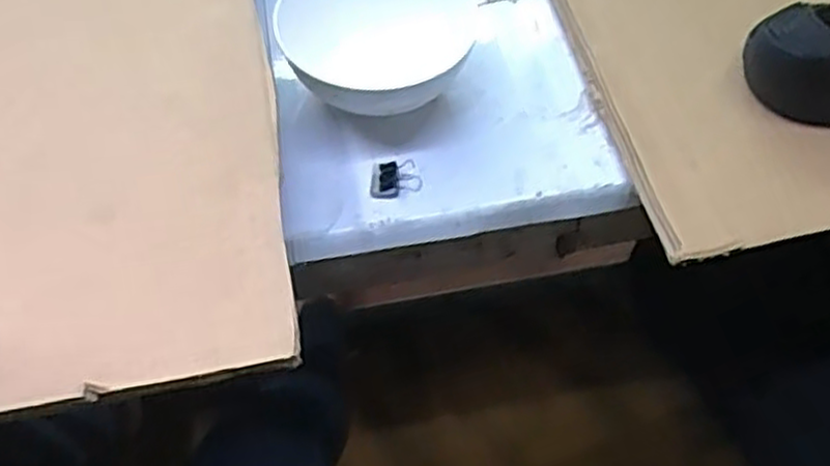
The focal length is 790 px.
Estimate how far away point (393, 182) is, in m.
0.466
